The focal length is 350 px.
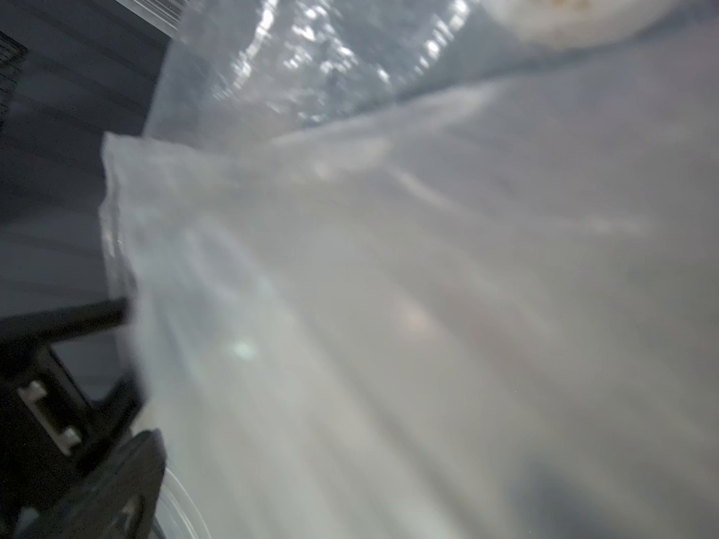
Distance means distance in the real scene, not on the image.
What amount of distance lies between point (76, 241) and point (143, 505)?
0.502 m

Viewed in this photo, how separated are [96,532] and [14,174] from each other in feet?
1.726

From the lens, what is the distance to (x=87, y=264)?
0.454 m

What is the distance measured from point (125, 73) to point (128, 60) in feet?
0.067

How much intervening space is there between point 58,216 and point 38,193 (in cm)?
3.3

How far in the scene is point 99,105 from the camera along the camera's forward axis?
46.5 cm

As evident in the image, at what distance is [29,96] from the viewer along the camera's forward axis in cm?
40.7

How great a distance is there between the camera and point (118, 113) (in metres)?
0.483

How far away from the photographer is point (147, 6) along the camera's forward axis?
20.03 inches

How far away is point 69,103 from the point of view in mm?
438

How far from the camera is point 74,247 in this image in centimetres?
44.3

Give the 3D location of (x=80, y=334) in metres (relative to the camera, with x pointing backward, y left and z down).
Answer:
(-0.121, 0.103, 0.022)

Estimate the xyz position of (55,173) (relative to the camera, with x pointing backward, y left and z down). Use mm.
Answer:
(-427, 404, -119)

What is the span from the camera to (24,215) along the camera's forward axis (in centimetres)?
40.4

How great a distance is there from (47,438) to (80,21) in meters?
0.585

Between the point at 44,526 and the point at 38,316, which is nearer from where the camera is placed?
the point at 44,526

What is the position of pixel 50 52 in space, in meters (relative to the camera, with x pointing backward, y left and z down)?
(-0.424, 0.414, -0.272)

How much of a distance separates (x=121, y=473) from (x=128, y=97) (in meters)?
0.587

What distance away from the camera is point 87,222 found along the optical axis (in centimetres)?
45.4
